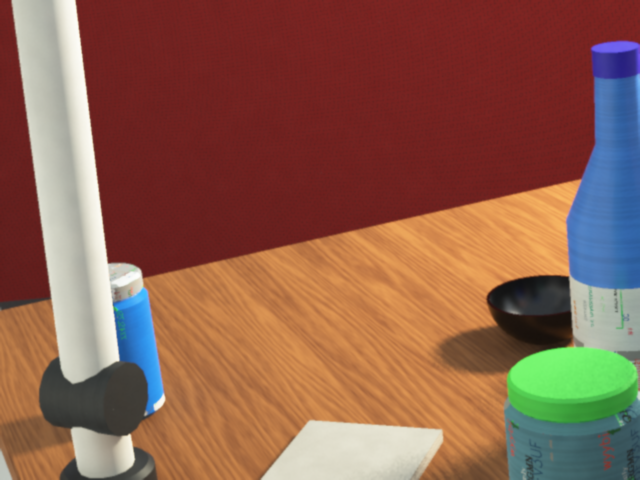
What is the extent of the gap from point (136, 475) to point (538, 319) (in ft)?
1.216

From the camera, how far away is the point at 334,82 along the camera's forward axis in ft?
12.832

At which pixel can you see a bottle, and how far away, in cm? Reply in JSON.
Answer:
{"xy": [609, 213], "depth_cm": 98.6}

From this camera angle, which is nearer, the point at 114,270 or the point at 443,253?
the point at 114,270

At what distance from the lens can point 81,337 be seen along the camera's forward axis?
104.7cm

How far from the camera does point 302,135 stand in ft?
12.994

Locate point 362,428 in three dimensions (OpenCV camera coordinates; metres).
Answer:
(0.032, 0.143, 1.163)

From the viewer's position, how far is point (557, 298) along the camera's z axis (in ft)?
4.389

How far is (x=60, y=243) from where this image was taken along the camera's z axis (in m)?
1.029

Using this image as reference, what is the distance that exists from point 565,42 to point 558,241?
2.411m

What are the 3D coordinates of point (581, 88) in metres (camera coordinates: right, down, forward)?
(0.662, -0.384, 3.894)

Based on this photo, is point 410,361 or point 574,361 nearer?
point 574,361

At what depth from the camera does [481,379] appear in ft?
4.080

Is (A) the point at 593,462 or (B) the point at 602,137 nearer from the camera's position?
(A) the point at 593,462

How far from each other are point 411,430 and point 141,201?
2.945 meters

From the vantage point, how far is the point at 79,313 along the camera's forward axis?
3.418 ft

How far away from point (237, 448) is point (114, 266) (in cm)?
18.4

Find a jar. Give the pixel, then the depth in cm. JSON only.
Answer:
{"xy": [573, 416], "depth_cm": 84.5}

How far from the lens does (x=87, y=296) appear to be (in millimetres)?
1040
